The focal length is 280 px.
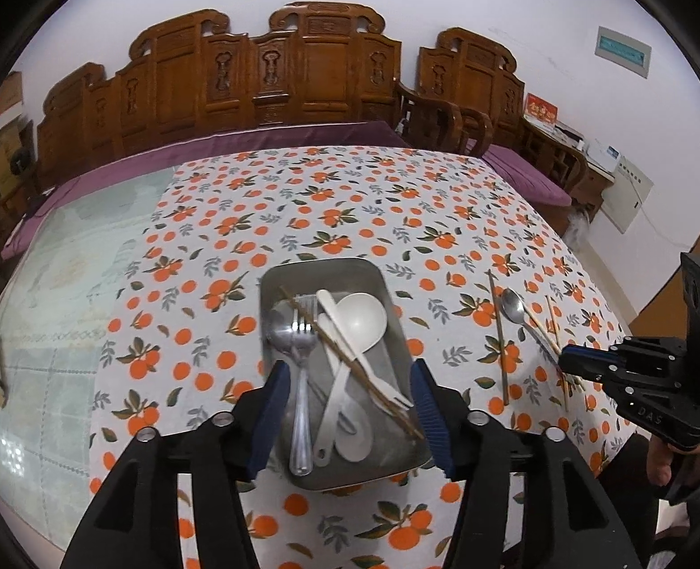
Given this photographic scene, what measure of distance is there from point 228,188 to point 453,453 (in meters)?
0.534

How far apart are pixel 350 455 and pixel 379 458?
33 millimetres

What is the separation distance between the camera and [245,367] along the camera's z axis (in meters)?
0.252

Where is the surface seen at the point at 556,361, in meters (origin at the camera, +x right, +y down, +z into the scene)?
(0.278, 0.101, 0.282)

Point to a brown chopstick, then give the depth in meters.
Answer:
(358, 371), 0.241 meters

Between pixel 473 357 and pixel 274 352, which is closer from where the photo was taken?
pixel 274 352

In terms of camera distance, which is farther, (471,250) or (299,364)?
(471,250)

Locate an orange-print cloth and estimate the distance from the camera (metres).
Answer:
[352, 207], 0.447 metres

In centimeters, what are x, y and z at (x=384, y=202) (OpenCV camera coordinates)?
(6.0, -14.5, 46.8)

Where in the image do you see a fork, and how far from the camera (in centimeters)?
[303, 350], 26.6 centimeters

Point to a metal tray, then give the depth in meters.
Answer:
[280,279], 0.280 meters

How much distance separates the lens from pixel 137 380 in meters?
0.219

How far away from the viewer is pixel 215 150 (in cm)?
86.9

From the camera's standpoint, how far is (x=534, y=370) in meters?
0.274

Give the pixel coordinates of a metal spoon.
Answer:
(515, 306)

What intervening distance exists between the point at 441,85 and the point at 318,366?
1.460 meters

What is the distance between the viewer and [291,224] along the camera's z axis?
40.4 cm

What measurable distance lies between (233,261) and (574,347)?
1.278 feet

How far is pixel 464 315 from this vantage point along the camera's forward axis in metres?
0.321

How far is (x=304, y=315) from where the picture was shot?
0.897ft

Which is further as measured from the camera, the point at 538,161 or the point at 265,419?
the point at 538,161

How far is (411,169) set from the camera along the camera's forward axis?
581 mm
